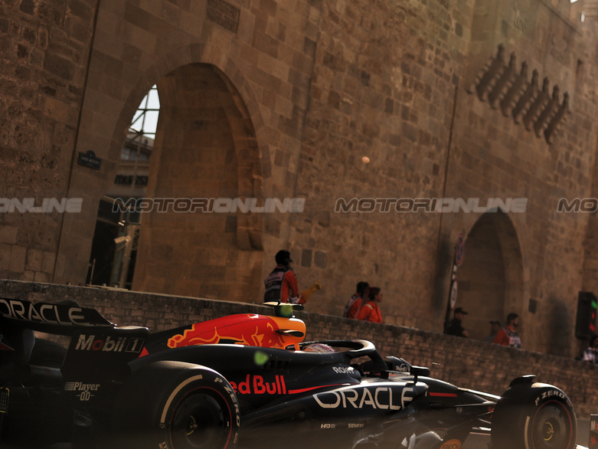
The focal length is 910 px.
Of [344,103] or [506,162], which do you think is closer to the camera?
[344,103]

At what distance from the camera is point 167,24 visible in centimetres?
1190

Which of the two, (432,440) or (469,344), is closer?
(432,440)

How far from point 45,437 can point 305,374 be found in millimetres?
1470

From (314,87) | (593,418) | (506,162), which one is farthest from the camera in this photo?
(506,162)

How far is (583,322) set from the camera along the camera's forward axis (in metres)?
21.0

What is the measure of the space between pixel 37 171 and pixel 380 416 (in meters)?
6.35

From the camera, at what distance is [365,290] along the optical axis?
40.8 ft

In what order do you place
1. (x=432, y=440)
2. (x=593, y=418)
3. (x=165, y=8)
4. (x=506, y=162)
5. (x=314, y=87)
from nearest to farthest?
(x=432, y=440), (x=593, y=418), (x=165, y=8), (x=314, y=87), (x=506, y=162)

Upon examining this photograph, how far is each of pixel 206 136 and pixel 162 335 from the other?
29.2 feet

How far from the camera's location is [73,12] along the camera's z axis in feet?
35.0

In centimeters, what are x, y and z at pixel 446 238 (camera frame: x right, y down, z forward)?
(298, 29, 1827)

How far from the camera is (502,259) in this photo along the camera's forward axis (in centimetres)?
2131

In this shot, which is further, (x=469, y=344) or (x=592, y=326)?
(x=592, y=326)

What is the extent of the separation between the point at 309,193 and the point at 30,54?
225 inches

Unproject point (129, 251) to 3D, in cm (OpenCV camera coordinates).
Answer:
(-530, 85, 2861)

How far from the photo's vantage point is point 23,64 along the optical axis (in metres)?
10.1

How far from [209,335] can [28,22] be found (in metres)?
6.28

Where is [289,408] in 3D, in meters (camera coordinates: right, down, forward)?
(-0.05, 0.98, 4.87)

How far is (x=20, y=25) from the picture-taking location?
33.0ft

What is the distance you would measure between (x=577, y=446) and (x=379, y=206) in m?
9.16

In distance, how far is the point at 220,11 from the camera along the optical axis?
42.0ft

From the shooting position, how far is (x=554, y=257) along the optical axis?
22.8 meters
